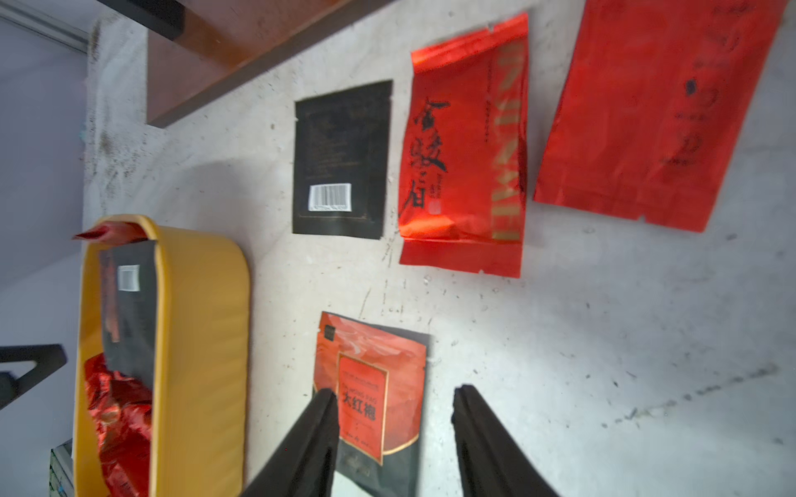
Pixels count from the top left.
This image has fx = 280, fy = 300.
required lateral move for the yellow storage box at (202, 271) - Left.
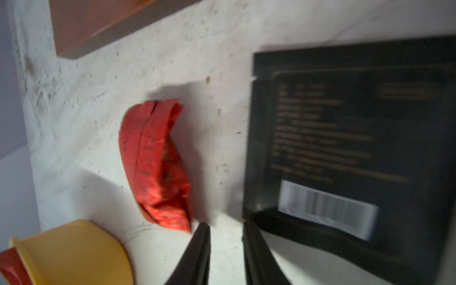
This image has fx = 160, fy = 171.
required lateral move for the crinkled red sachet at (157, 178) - Left.
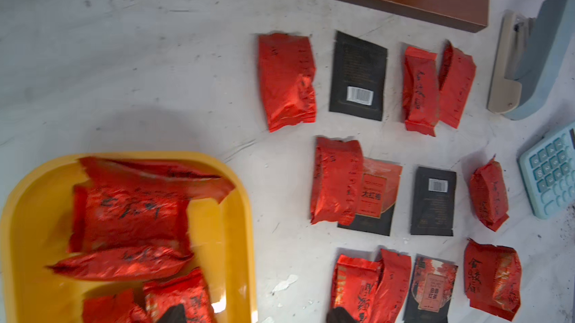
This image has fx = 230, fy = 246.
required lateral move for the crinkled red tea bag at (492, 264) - Right.
